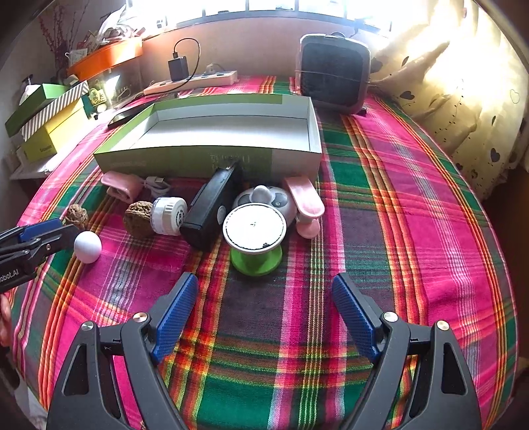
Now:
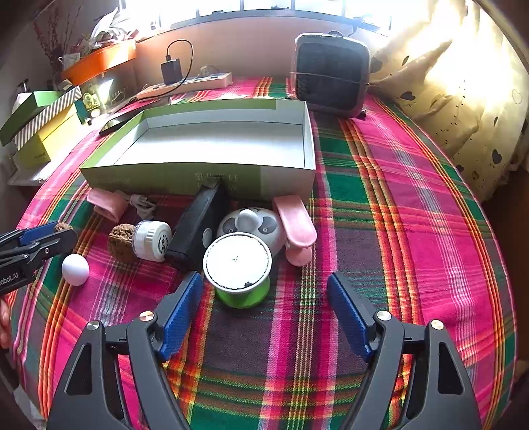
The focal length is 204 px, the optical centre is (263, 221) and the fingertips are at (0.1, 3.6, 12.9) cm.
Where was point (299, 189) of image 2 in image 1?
[307, 170]
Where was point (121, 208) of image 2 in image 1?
[135, 189]
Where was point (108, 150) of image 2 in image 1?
[121, 137]
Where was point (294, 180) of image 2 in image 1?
[303, 162]
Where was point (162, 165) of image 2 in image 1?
[179, 148]
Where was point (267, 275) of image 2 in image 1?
[282, 239]
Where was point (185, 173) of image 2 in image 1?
[201, 156]
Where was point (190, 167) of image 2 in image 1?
[207, 150]
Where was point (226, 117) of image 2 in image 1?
[234, 111]
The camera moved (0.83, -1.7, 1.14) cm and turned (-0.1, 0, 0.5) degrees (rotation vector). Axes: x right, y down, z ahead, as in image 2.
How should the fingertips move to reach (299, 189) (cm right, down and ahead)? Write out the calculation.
Match in image 1: (307, 170)
Lens distortion: small
Corrected for the turn = (307, 170) rotated by (0.1, 0, -0.5) degrees = (307, 169)
Disparity in y = 169 - 189 = -20 px
Pixels from centre = 169 - 221 = -52 px
Depth = (focal length * move down - pixels from centre * move ahead) / disparity = (204 * (-1.7) - (-52) * 1.14) / (-20) = (-346.8 - (-59.28)) / (-20) = -287.52 / (-20) = 14.4 cm
Right of the camera: about 2.6 cm
Down from the camera: about -2.4 cm
From the fingertips = (right, down, depth) - fingertips = (2.6, -2.4, 14.4) - (0.1, 3.6, 12.9) = (2.5, -6.0, 1.5) cm
Would the fingertips close on that exact spot? no
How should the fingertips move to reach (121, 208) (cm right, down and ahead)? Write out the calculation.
Match in image 1: (135, 189)
Lens distortion: too large to triangulate
Depth by eye: about 14.7 cm
Right of the camera: about -12.4 cm
Down from the camera: about -1.2 cm
From the fingertips = (right, down, depth) - fingertips = (-12.4, -1.2, 14.7) - (0.1, 3.6, 12.9) = (-12.5, -4.8, 1.8) cm
Would the fingertips close on that exact spot? no
